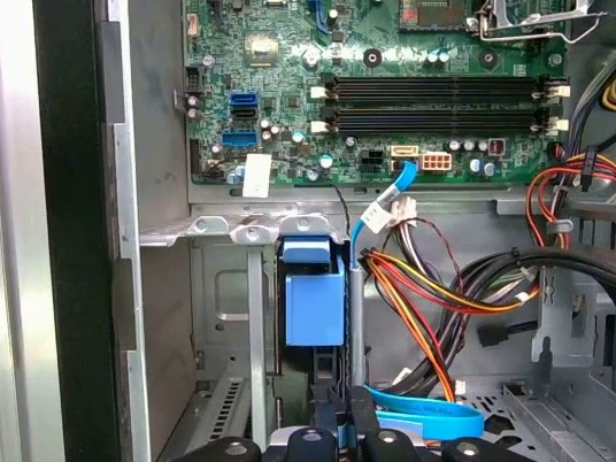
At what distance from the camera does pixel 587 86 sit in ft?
0.975

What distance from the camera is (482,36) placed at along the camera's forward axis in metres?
0.283

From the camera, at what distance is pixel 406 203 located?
29.8cm

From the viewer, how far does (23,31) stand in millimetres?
308

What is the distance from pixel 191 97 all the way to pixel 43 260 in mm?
161

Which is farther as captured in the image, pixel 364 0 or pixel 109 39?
pixel 364 0

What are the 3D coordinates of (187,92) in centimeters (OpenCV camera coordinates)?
(-7.5, -8.6, 28.4)

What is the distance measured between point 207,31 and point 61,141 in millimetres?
176

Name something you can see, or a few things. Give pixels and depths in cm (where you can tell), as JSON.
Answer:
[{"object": "blue-railed block", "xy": [316, 292], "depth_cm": 16.3}, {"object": "flat blue data cable", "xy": [423, 414]}, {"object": "motherboard", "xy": [407, 62], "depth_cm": 28.9}]

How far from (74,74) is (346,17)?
197 mm

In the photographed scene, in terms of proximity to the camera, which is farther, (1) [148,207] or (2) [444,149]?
(2) [444,149]

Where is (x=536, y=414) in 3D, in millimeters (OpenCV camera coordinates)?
(151, 121, 296)

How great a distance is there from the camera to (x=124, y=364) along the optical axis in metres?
0.155

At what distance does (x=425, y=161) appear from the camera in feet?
0.935

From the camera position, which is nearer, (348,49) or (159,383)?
(159,383)

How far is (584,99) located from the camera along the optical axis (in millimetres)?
286

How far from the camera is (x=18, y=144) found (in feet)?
1.035

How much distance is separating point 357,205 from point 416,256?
5.4cm
